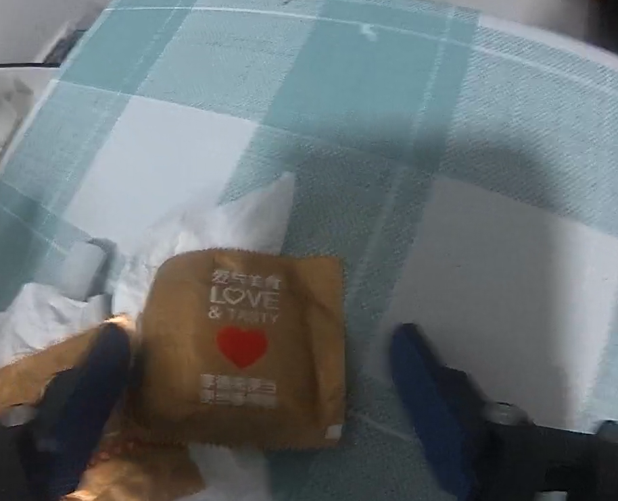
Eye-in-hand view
Between the point at 391,242 and the point at 384,57, the one more in the foreground is the point at 391,242.
Of the point at 477,233 and the point at 111,425, the lower depth value goes to the point at 111,425.
The direct distance between the point at 111,425 and the point at 116,332 works out to 2.7 centimetres.
In this photo, of the point at 116,332 and the point at 299,92, the one closer to the camera is the point at 116,332.
The distance between the camera and the point at 426,180 comes out to 13.6 centimetres.
